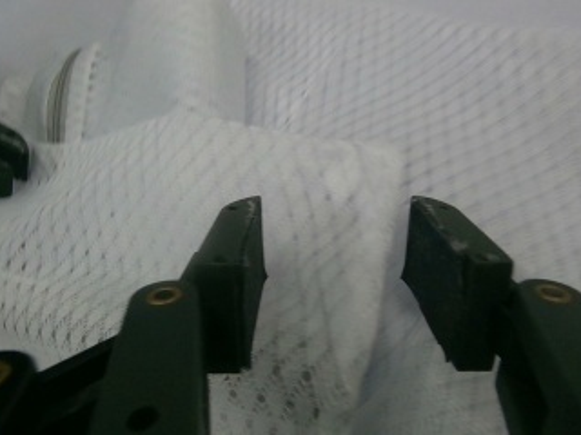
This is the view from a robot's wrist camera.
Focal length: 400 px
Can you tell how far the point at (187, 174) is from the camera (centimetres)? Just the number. 16.7
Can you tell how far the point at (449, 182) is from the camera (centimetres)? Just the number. 15.3
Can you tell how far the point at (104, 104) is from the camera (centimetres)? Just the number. 19.9
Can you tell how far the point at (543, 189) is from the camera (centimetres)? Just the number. 14.1
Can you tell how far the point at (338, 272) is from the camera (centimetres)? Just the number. 14.4
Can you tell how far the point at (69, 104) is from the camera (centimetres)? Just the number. 20.6
